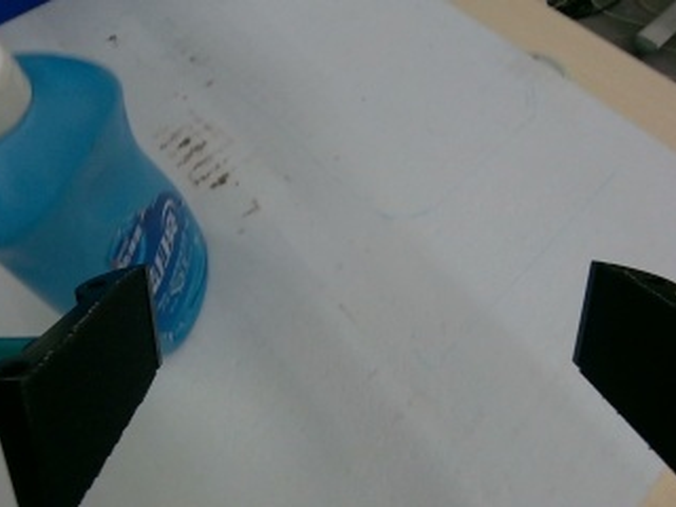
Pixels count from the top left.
> Based on this photo, what's the distance between the spot at (301, 32) and the spot at (584, 402) in cm? No need to be exact. Tell me briefly.
Around 35 centimetres.
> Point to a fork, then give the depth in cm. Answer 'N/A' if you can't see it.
N/A
> What depth would a depth sensor at the camera report for the bottle at pixel (60, 212) in cm? No need to be exact. Tell me briefly. Answer 'N/A' if you can't see it.
16 centimetres.
